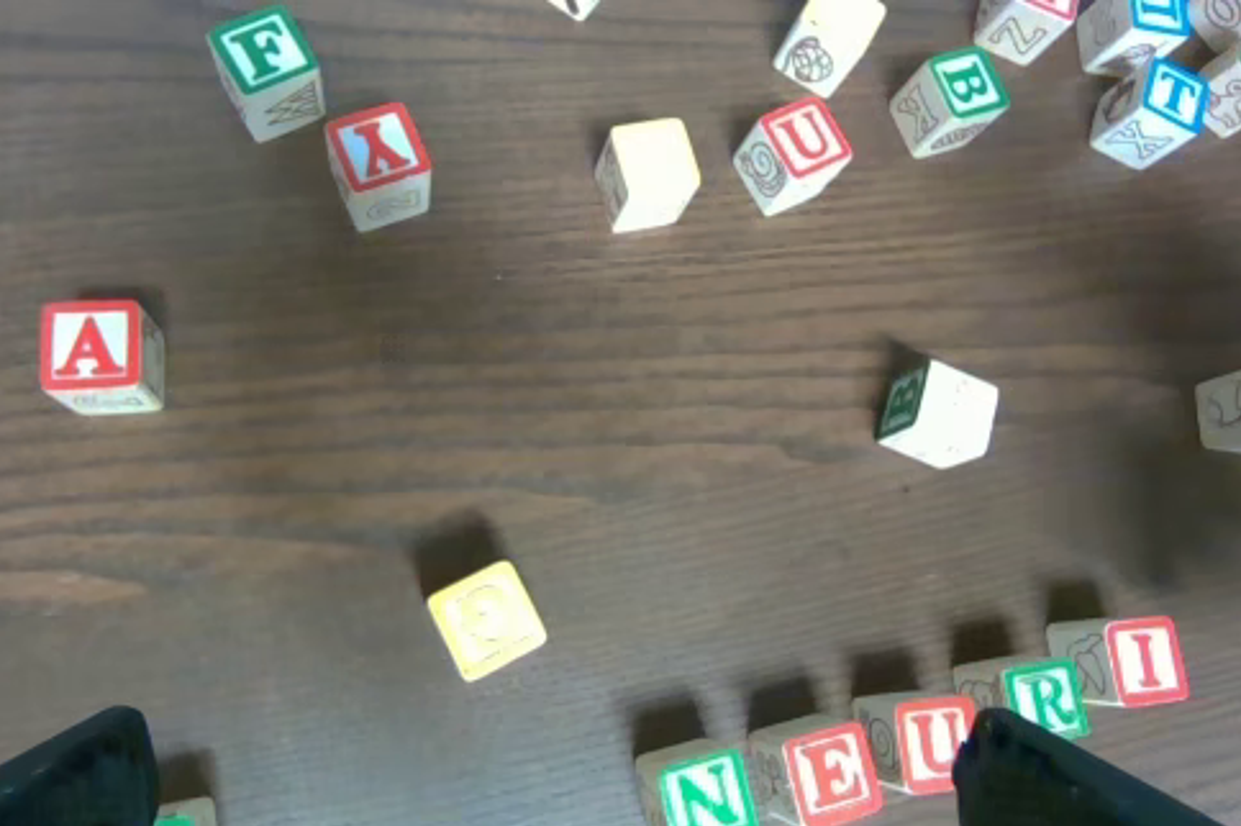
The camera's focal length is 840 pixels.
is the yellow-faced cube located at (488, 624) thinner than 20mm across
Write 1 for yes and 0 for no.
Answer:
0
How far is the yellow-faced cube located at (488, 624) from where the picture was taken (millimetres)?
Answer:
270mm
